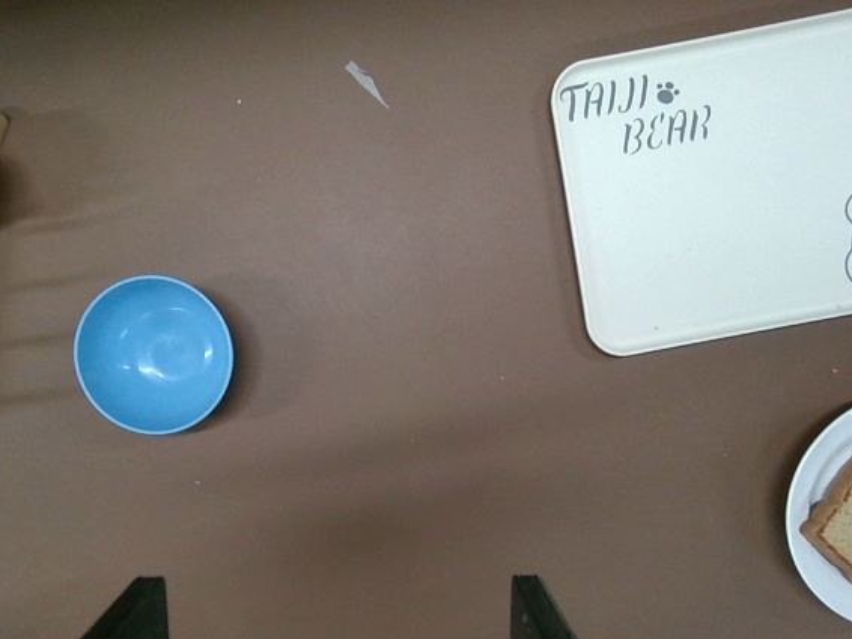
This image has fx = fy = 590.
Report the depth value at the blue bowl. Roughly is fine.
Answer: 52 centimetres
The blue bowl less wide than 8 centimetres? True or false?
Answer: false
How far is the blue bowl at (154, 346) to the tray at (706, 149)? Roughly is fine.
Answer: 53 centimetres
